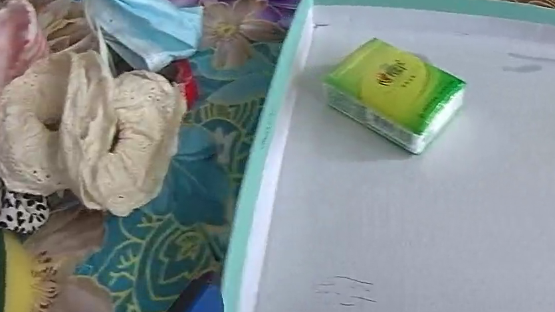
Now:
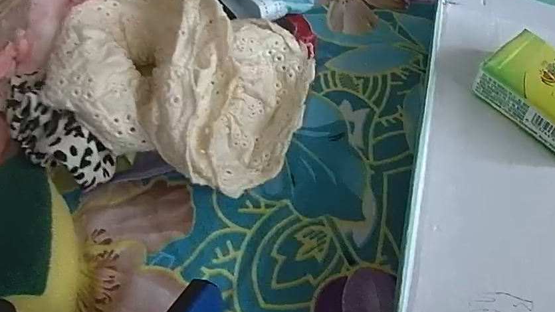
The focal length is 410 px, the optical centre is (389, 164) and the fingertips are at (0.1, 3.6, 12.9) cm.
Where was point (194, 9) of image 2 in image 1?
[77, 77]
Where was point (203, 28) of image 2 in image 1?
[92, 88]
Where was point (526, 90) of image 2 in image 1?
[361, 93]
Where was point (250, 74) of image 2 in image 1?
[135, 117]
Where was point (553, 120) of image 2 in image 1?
[387, 116]
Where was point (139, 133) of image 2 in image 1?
[53, 177]
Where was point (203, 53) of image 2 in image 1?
[92, 108]
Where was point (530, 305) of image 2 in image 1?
[368, 286]
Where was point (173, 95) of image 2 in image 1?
[67, 146]
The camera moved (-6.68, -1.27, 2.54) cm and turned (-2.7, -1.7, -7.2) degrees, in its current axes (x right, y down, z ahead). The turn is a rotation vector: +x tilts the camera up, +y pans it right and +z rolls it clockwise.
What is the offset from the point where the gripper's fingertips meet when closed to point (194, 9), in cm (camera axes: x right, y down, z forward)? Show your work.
Match in image 1: (77, 77)
Lens distortion: too large to triangulate
Depth ≈ 13.5 cm
Right of the camera ≈ -7.4 cm
Down from the camera ≈ -5.9 cm
From the fingertips = (right, down, depth) − fingertips = (-7.4, -5.9, 13.5) − (0.1, 3.6, 12.9) = (-7.5, -9.5, 0.6) cm
Between the fingers? no
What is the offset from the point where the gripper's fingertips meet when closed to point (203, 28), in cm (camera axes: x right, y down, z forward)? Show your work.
Match in image 1: (92, 88)
Lens distortion: too large to triangulate
Depth ≈ 13.9 cm
Right of the camera ≈ -7.1 cm
Down from the camera ≈ -5.2 cm
From the fingertips = (right, down, depth) − fingertips = (-7.1, -5.2, 13.9) − (0.1, 3.6, 12.9) = (-7.2, -8.8, 1.0) cm
Between the fingers? no
